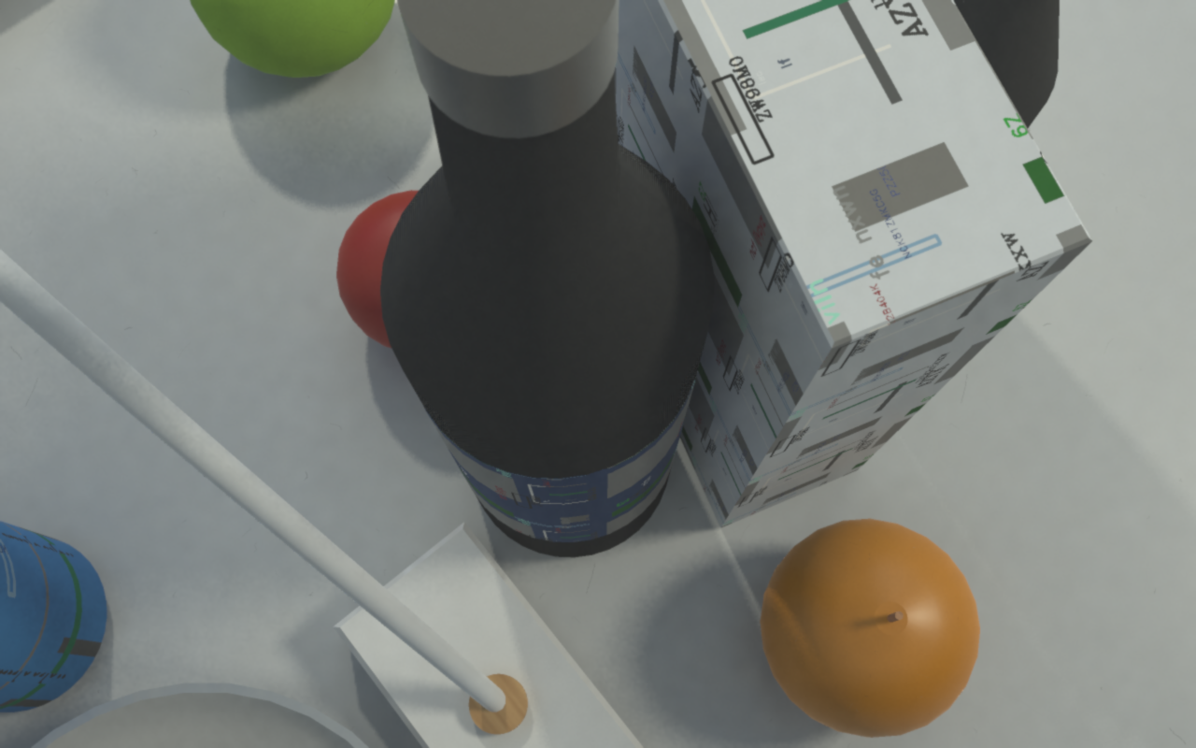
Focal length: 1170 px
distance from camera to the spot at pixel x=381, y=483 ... 44.3 cm
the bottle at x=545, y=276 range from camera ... 21.5 cm
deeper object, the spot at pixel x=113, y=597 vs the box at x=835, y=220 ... The spot at pixel x=113, y=597
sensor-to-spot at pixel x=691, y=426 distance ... 41.1 cm
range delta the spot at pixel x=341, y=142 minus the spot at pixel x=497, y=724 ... 9.4 cm
